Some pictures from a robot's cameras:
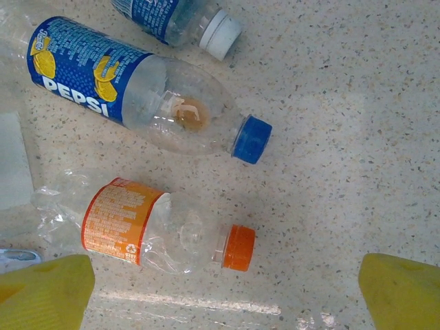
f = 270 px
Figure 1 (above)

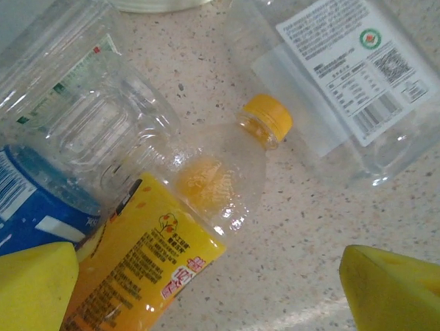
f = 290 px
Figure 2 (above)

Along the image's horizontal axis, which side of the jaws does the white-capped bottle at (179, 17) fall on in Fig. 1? left
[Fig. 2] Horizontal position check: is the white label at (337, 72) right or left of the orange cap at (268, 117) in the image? right
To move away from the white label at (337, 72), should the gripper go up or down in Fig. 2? down
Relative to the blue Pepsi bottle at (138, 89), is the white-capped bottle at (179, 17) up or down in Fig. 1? up
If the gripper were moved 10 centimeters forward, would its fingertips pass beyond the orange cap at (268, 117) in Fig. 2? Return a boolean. true
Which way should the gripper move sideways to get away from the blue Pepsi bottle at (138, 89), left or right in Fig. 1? right
